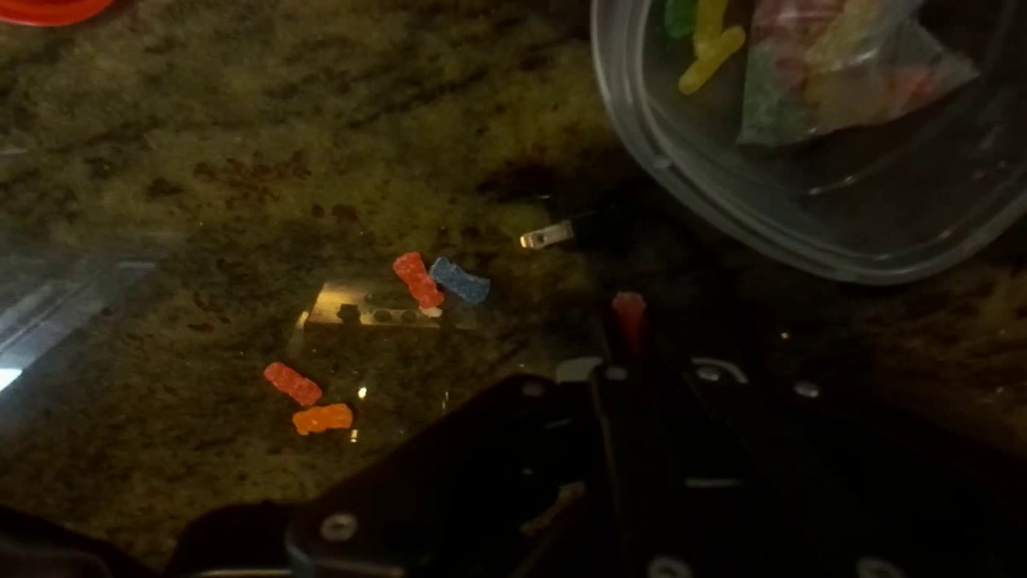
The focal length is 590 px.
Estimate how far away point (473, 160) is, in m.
0.255
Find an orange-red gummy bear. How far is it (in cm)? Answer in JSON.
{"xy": [322, 418], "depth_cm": 30.2}
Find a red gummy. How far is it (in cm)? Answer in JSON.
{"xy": [407, 266], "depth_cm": 26.9}
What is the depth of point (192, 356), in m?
0.284
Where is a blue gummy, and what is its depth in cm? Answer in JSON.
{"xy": [461, 283], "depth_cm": 27.5}
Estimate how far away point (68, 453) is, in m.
0.304
